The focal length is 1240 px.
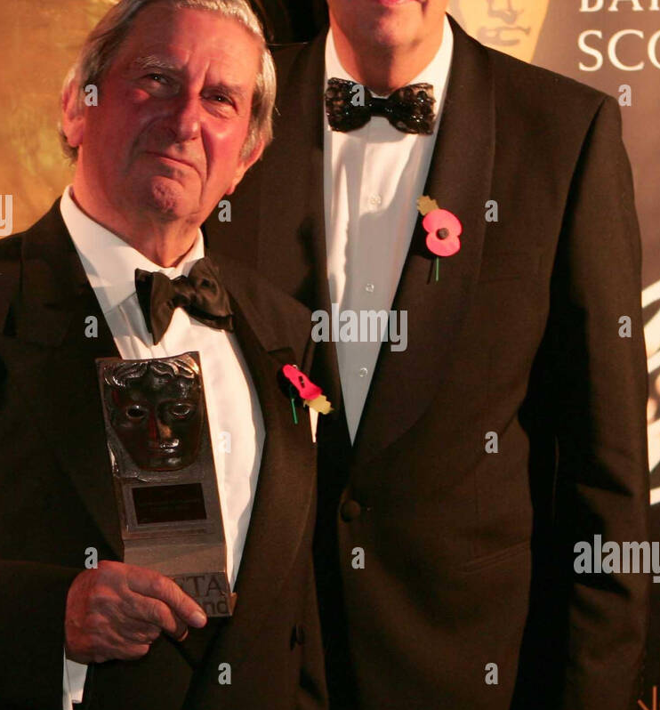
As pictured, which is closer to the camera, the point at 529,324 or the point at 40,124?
the point at 529,324

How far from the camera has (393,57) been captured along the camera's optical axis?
2121 millimetres

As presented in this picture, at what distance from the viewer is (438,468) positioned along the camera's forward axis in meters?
2.00

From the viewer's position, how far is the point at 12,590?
1755mm

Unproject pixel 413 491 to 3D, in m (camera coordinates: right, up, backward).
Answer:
(0.13, -0.22, -2.00)

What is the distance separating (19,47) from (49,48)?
0.20ft

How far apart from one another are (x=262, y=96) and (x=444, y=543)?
0.78m

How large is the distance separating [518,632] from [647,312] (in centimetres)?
78

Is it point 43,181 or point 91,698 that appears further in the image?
point 43,181

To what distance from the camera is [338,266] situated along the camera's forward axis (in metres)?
2.10

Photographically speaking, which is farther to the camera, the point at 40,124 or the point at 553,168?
the point at 40,124

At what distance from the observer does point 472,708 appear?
79.7 inches

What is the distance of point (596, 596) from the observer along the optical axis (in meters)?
1.99

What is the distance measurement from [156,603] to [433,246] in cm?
72

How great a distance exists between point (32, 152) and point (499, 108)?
3.20ft

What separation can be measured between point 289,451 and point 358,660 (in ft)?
1.22

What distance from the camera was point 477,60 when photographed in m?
2.18

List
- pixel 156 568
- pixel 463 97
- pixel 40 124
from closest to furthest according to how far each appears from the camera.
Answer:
pixel 156 568
pixel 463 97
pixel 40 124

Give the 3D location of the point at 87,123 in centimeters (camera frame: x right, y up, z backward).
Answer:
(-38, 36, -195)

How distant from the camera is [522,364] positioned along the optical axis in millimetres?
2026

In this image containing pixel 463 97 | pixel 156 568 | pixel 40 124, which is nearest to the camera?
pixel 156 568

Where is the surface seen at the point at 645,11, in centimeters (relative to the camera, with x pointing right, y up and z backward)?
(64, 69, -249)

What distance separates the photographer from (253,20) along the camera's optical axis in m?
1.99
